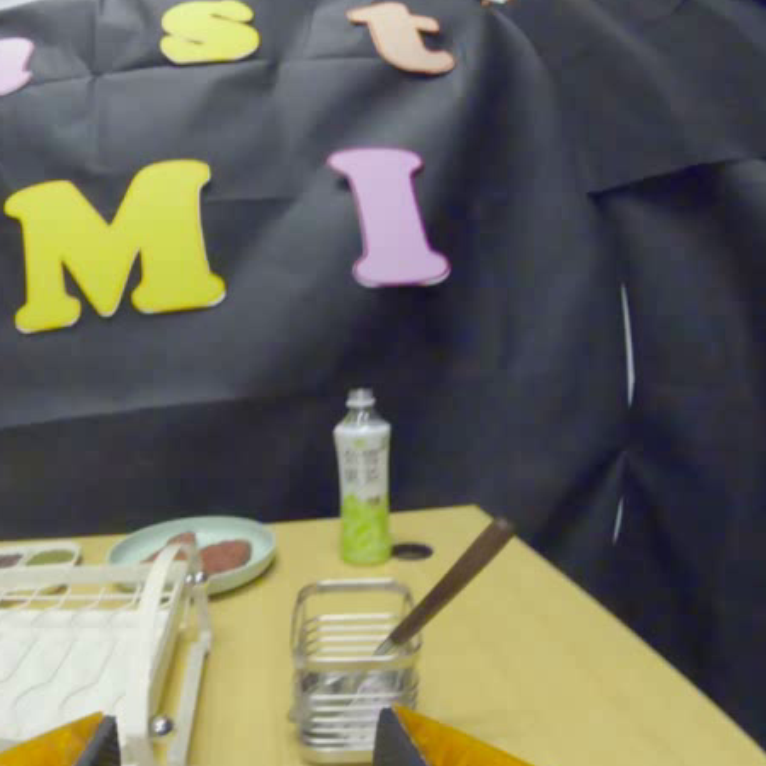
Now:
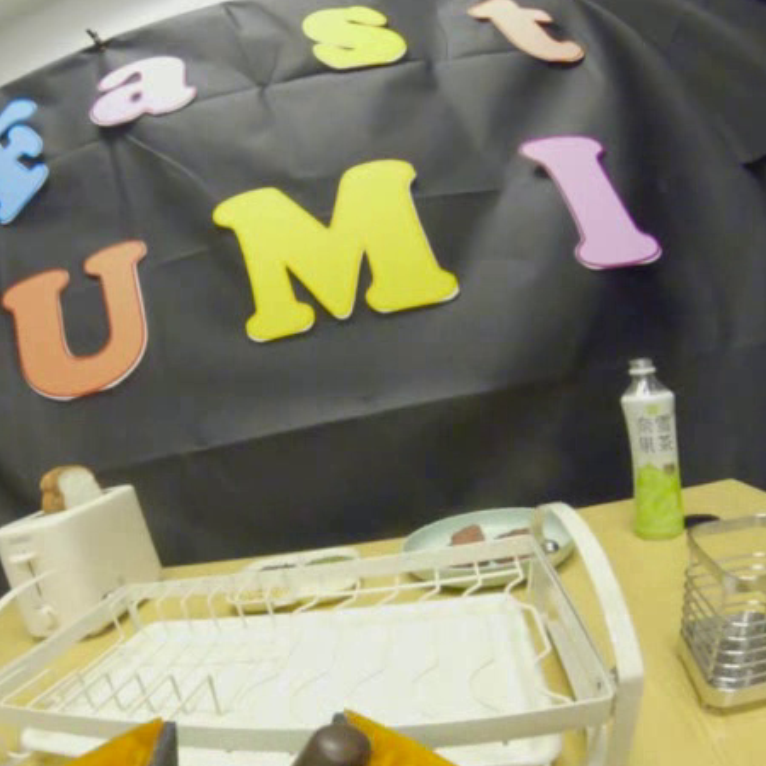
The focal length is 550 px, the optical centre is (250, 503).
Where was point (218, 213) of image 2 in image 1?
[10, 202]
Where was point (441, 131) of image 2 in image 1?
[257, 134]
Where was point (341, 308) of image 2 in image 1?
[106, 306]
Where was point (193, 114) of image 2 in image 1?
[19, 100]
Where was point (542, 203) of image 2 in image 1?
[335, 215]
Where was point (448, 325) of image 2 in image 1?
[209, 331]
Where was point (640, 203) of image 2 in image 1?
[444, 223]
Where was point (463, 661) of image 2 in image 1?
[99, 673]
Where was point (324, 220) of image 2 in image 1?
[107, 216]
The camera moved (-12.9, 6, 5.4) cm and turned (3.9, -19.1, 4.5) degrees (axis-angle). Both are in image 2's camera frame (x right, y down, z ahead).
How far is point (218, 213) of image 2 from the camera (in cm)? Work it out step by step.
In image 1: (10, 202)
Lens distortion: too large to triangulate
Estimated depth: about 82.2 cm
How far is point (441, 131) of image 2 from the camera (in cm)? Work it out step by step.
In image 1: (257, 134)
Lens distortion: too large to triangulate
Estimated depth: about 68.7 cm
